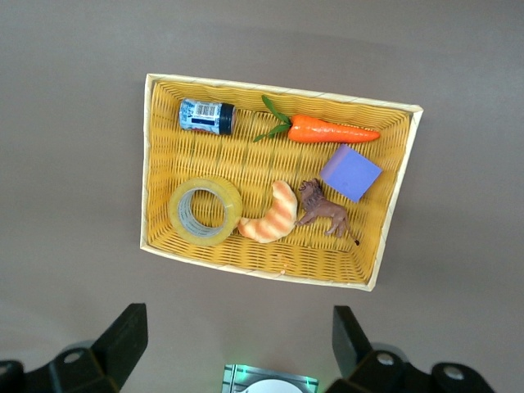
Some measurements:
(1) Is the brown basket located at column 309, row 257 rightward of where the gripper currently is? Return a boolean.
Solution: True
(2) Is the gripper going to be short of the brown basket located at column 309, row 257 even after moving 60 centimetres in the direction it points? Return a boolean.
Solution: False
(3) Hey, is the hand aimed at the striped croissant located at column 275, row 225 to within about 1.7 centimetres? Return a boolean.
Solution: False
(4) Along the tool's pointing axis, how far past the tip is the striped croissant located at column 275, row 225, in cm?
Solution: 35.1
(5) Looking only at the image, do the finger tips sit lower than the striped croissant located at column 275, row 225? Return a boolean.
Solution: True
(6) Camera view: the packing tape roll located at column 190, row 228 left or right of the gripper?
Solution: left
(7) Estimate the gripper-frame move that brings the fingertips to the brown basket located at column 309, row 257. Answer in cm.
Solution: right: 9.2, down: 8.5, forward: 36.8
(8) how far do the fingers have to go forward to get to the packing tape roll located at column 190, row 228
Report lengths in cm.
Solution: 35.7
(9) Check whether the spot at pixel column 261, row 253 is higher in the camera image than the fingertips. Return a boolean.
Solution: True
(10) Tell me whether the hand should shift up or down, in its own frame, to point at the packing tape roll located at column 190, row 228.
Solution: down
